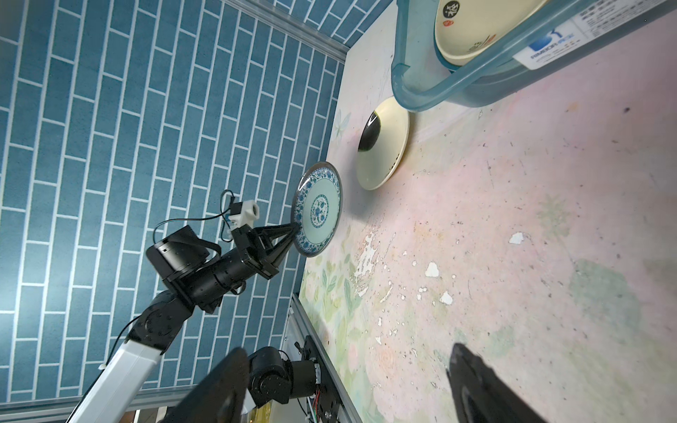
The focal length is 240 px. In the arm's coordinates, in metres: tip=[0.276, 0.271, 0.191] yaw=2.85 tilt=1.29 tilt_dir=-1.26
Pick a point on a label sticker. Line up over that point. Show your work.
Label sticker: pixel (603, 16)
Spot straight below the gripper: (570, 351)
Error right in the image: about 0.096 m
Error up in the image: about 0.174 m
Image right, in the arm's axes = (cos(yaw), sin(yaw)) = (cos(2.85), sin(2.85)) = (-0.958, 0.287)
Image up, in the arm's axes = (-sin(yaw), cos(yaw)) = (-0.287, -0.958)
Move = error right * image right + error up * image up = 0.096 * (-0.958, 0.287) + 0.174 * (-0.287, -0.958) = (-0.142, -0.139) m
Target = tip + move = (0.276, 0.271) + (-0.142, -0.139) = (0.134, 0.132) m
Length of the move = sqrt((-0.142)^2 + (-0.139)^2) = 0.199 m
Lined up already (within 0.02 m)? 0.199 >= 0.02, so no
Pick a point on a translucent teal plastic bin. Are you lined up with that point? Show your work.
Translucent teal plastic bin: pixel (450, 84)
Spot straight below the gripper: (570, 351)
Error right in the image: about 0.017 m (measured parallel to the ground, though from here the point appears left of the landing spot)
Error up in the image: about 0.188 m
Image right, in the arm's axes = (cos(yaw), sin(yaw)) = (cos(2.85), sin(2.85)) = (-0.958, 0.287)
Image up, in the arm's axes = (-sin(yaw), cos(yaw)) = (-0.287, -0.958)
Move = error right * image right + error up * image up = 0.017 * (-0.958, 0.287) + 0.188 * (-0.287, -0.958) = (-0.070, -0.175) m
Target = tip + move = (0.276, 0.271) + (-0.070, -0.175) = (0.206, 0.096) m
Length of the move = sqrt((-0.070)^2 + (-0.175)^2) = 0.188 m
Lined up (within 0.02 m)? 0.188 >= 0.02, so no
